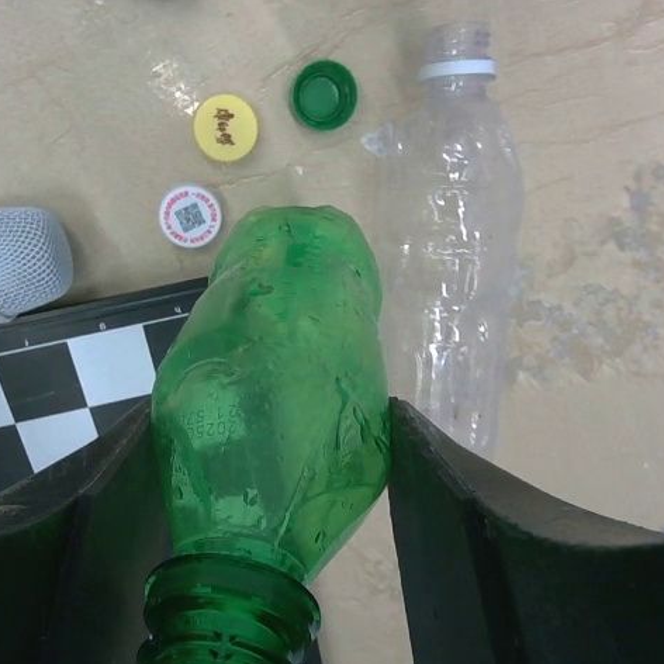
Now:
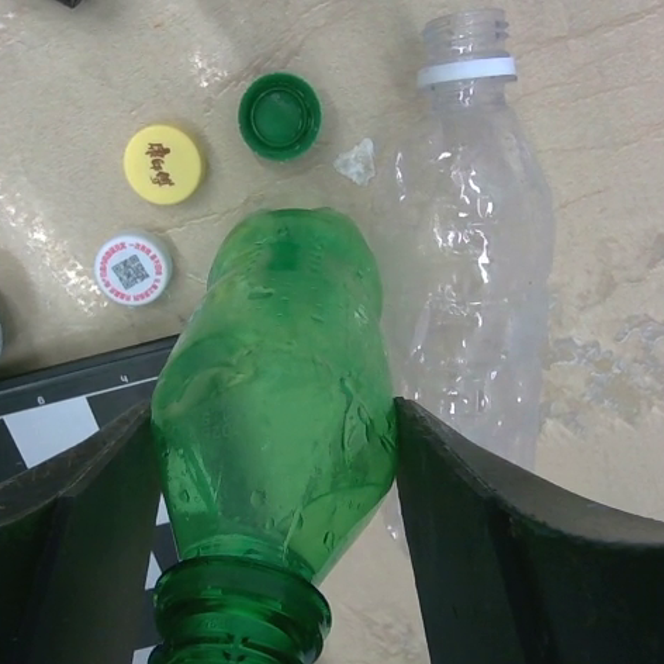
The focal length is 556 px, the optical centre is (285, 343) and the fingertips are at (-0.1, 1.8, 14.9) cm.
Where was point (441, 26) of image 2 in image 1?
[440, 32]
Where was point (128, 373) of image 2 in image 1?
[182, 305]
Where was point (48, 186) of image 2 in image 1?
[123, 140]
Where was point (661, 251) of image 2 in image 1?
[611, 231]
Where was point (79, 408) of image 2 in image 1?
[135, 336]
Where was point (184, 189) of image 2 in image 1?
[242, 149]
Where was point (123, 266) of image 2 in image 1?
[184, 212]
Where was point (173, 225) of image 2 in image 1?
[225, 182]
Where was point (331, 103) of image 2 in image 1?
[362, 90]
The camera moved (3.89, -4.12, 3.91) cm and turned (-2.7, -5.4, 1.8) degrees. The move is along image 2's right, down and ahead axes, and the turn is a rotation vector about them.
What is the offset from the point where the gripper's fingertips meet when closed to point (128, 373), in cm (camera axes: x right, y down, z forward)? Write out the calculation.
In image 1: (182, 305)
Lens distortion: small
Without the rotation = (182, 305) rotated by (2.7, 5.4, -1.8) degrees = (234, 282)
Shift in x = 234 - 128 = 106 px
Pixels from centre = 234 - 285 = -51 px
Depth = (focal length · move right - pixels from centre · move ahead) / shift = (556 · 3.89 - (-51) · 3.91) / 106 = (2162.84 - (-199.41)) / 106 = 2362.25 / 106 = 22.3 cm
Right of the camera = (x - centre x) · depth / focal length = (128 - 285) · 22.3 / 556 = -6.3 cm
Down from the camera = (y - centre y) · depth / focal length = (373 - 343) · 22.3 / 556 = 1.2 cm
From the fingertips = (right, down, depth) - fingertips = (-6.3, 1.2, 22.3) - (-0.1, 1.8, 14.9) = (-6.2, -0.6, 7.4) cm
Would the fingertips close on that exact spot? no
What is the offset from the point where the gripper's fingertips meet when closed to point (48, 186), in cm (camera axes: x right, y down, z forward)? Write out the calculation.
In image 1: (123, 140)
Lens distortion: small
Without the rotation = (123, 140) rotated by (2.7, 5.4, -1.8) degrees = (169, 119)
Shift in x = 169 - 48 = 121 px
Pixels from centre = 169 - 285 = -116 px
Depth = (focal length · move right - pixels from centre · move ahead) / shift = (556 · 3.89 - (-116) · 3.91) / 121 = (2162.84 - (-453.56)) / 121 = 2616.4 / 121 = 21.6 cm
Right of the camera = (x - centre x) · depth / focal length = (48 - 285) · 21.6 / 556 = -9.2 cm
Down from the camera = (y - centre y) · depth / focal length = (186 - 343) · 21.6 / 556 = -6.1 cm
From the fingertips = (right, down, depth) - fingertips = (-9.2, -6.1, 21.6) - (-0.1, 1.8, 14.9) = (-9.1, -7.9, 6.7) cm
Would the fingertips close on that exact spot? no
